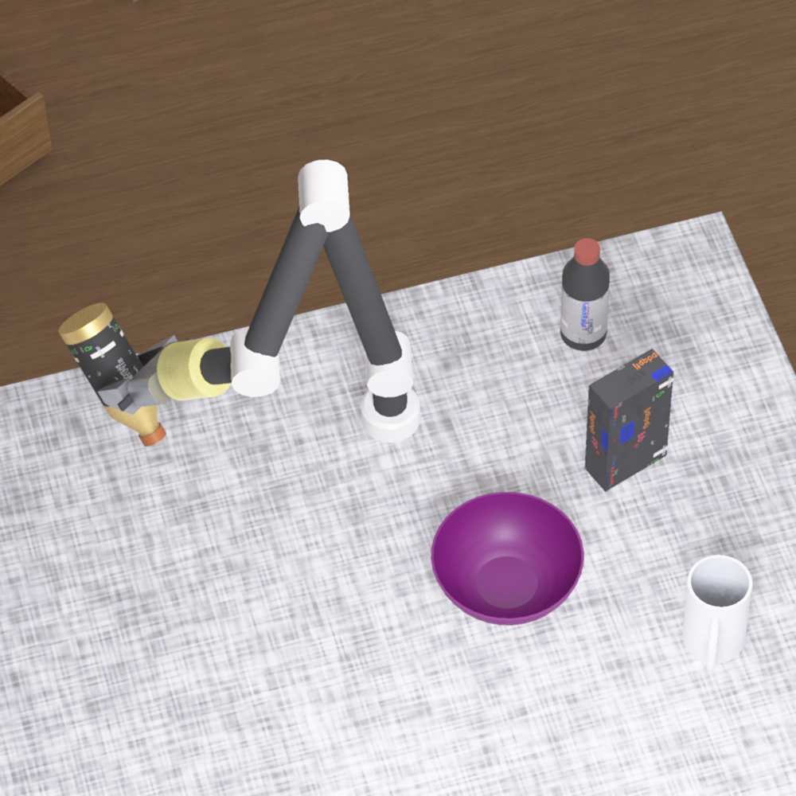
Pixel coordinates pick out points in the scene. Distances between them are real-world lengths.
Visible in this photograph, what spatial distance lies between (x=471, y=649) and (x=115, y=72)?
6.239 ft

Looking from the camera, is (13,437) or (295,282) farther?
(13,437)

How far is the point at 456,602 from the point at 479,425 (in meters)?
0.290

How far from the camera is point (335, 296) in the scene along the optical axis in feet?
16.381

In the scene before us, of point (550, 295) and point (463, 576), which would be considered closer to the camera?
point (463, 576)

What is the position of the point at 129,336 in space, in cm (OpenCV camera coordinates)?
(-41.1, -9.4, 495.6)

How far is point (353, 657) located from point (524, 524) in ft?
0.834

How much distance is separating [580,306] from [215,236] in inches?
53.73

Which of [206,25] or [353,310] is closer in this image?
[353,310]

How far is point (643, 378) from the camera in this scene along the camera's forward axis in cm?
364.4

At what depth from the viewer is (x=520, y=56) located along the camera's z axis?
527.3cm

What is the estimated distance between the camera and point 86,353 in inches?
144.84

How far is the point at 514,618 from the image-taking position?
143.56 inches

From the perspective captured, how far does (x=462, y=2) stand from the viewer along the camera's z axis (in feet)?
17.530

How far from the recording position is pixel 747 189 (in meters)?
5.101

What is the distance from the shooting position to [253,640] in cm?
364.9

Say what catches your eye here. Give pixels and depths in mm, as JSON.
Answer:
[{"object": "bottle", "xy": [109, 364], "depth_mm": 3684}]

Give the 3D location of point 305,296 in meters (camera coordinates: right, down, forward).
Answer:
(-0.143, -0.156, 4.994)
